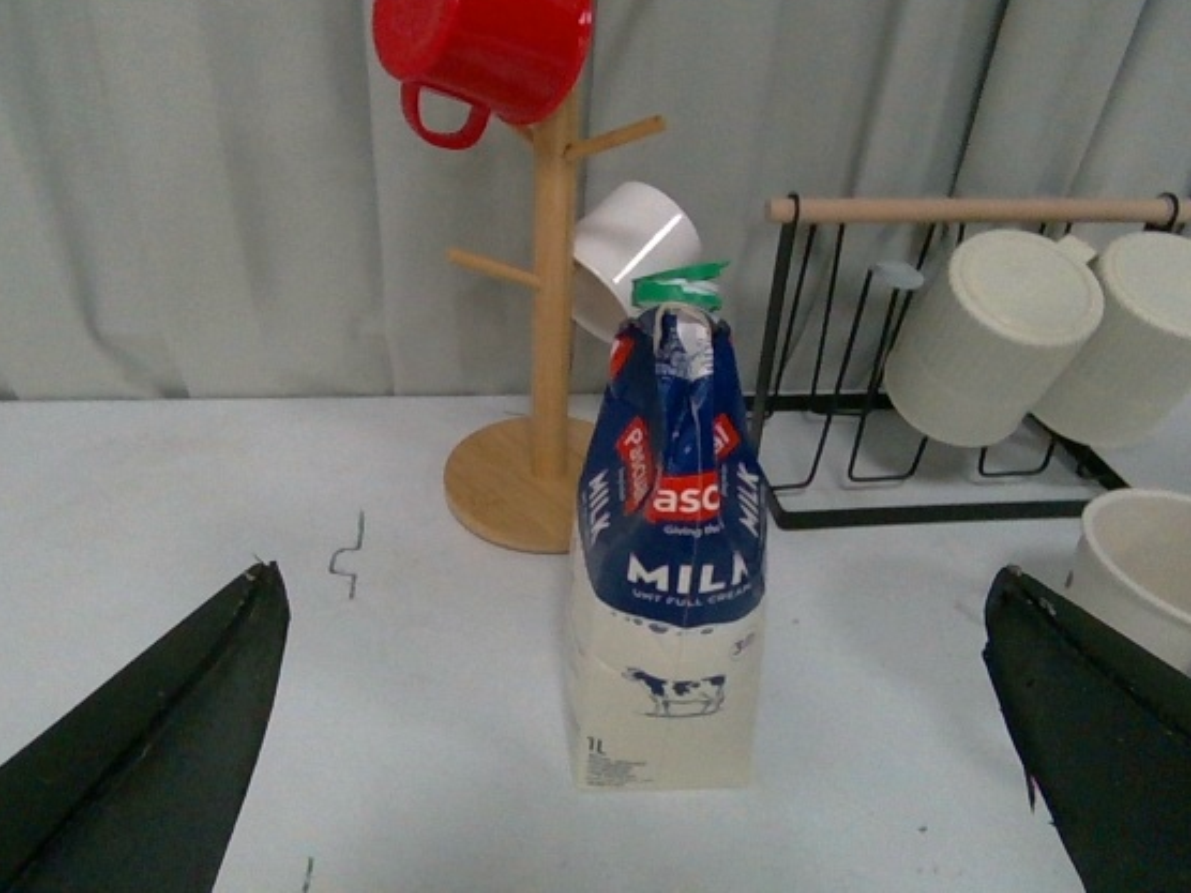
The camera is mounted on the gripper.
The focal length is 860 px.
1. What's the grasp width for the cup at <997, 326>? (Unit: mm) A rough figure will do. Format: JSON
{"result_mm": 74}
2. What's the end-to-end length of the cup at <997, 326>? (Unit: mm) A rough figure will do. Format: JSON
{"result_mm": 122}
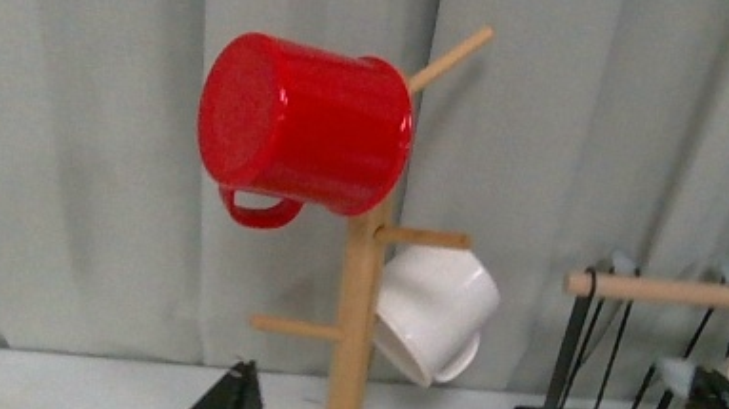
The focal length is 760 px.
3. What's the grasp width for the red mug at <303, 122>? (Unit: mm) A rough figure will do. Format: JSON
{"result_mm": 89}
